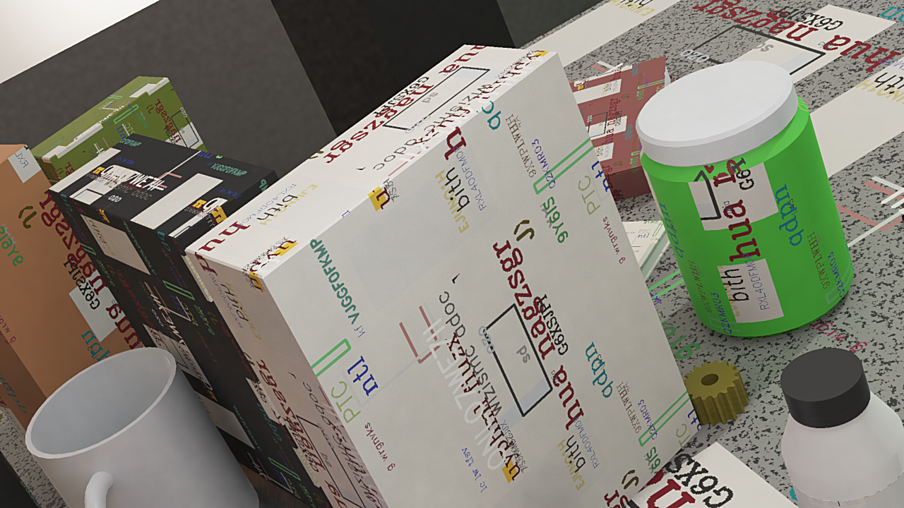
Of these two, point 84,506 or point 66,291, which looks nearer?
point 84,506

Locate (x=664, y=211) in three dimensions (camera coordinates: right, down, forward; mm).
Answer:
(107, -21, 674)

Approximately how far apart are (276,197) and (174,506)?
0.224 meters

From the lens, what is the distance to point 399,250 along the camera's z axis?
520 millimetres

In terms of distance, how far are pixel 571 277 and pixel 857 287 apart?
0.649ft

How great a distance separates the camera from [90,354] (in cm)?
81.3

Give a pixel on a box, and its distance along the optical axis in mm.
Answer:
(455,303), 542 mm

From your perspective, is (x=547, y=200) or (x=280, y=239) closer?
(x=280, y=239)

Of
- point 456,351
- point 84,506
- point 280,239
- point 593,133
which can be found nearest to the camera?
point 280,239

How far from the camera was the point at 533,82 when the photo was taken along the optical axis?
1.797 feet

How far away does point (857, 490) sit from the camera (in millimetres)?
489

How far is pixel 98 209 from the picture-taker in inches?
26.64

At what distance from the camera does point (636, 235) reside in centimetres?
80.2

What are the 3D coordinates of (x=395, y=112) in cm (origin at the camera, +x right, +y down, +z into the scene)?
(-2.4, -6.0, 56.4)

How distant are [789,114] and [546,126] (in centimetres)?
14.8

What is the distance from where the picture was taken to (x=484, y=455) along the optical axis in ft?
1.857

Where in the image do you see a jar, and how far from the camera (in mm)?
[745,199], 642 mm

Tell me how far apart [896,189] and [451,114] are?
0.333 meters

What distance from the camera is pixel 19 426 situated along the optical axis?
2.791 ft
